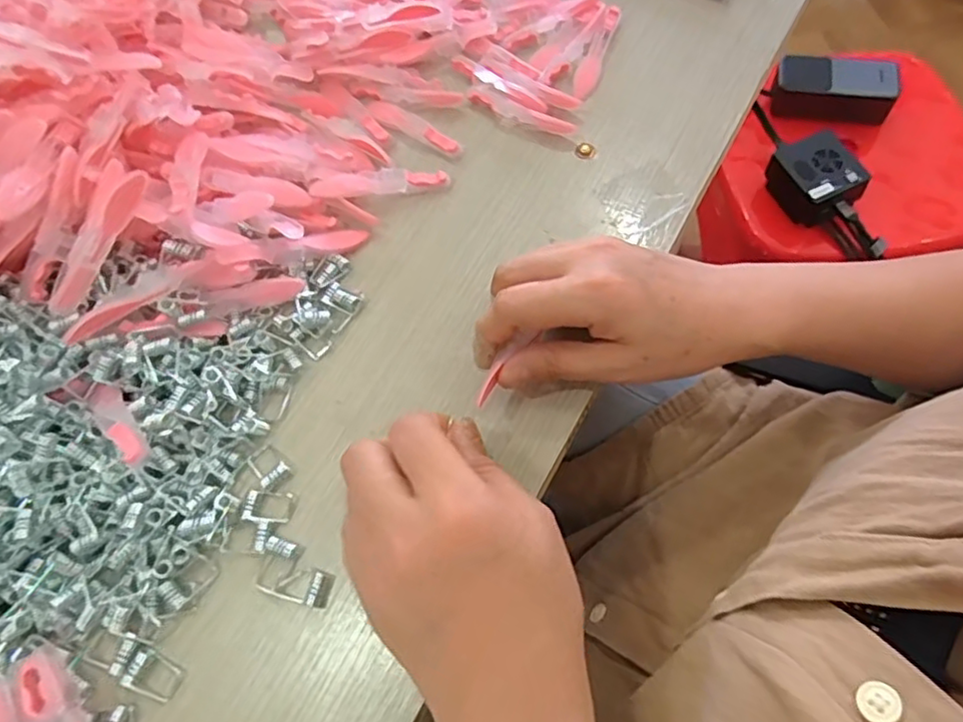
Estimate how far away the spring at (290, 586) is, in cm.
27.9
